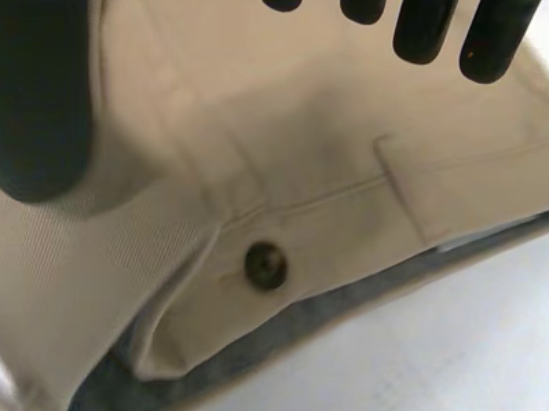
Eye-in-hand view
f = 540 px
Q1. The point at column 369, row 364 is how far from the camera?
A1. About 0.233 meters.

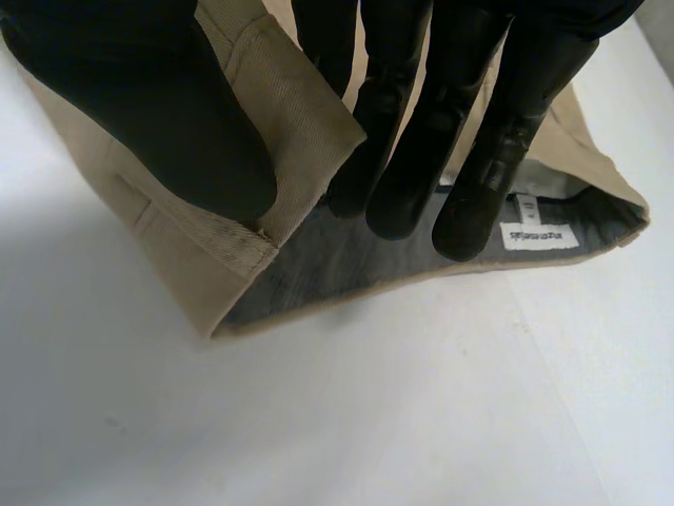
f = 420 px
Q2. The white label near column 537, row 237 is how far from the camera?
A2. About 0.263 meters.

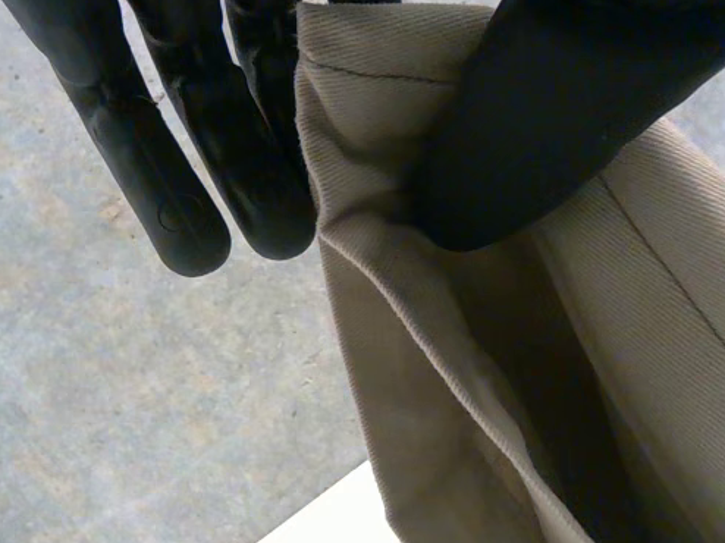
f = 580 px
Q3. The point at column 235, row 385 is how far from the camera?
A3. About 0.664 meters.

